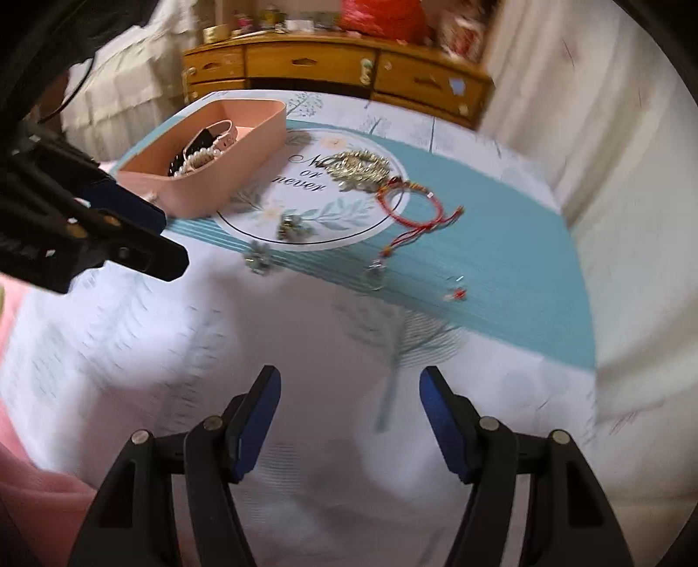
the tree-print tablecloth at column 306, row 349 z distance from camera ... 17 centimetres
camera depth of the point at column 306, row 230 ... 21 centimetres
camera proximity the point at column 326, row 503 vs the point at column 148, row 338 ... the point at column 326, row 503
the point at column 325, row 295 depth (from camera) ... 18 centimetres
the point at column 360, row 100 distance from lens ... 36 centimetres
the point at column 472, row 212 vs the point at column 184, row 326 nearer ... the point at column 184, row 326
